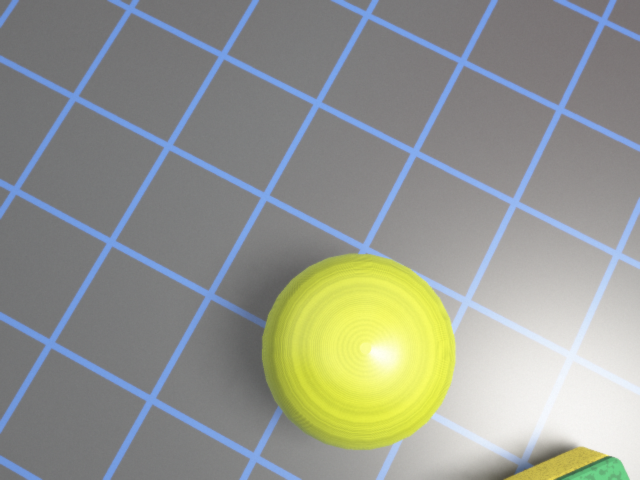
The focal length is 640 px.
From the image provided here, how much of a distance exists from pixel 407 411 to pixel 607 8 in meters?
0.219

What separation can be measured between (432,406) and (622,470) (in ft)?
0.262

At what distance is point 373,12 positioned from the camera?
303 mm

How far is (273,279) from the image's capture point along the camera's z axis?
280 mm

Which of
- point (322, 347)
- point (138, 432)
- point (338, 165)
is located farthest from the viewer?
point (338, 165)

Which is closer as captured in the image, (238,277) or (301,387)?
(301,387)

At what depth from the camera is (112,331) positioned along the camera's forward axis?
276 mm

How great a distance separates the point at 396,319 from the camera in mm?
209

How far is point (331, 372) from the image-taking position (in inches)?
8.10

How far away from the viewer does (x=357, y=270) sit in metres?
0.221

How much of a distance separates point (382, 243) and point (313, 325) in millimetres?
83

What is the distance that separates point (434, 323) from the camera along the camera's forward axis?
0.712ft

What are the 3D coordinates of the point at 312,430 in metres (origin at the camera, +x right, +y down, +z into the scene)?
(-0.003, 0.065, 0.220)

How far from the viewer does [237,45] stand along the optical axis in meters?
0.300

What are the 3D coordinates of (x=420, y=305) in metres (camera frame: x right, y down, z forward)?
(0.034, 0.022, 0.216)

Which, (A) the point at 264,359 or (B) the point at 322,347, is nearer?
(B) the point at 322,347

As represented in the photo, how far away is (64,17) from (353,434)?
0.232 m
